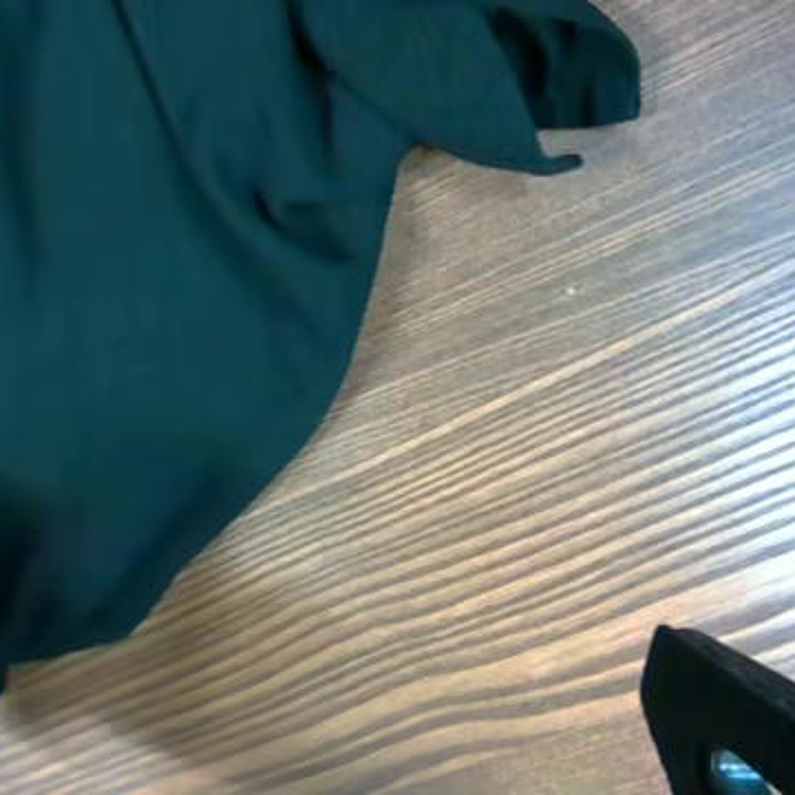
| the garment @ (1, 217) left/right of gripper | Left. |
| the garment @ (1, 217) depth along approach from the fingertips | 25 cm. |
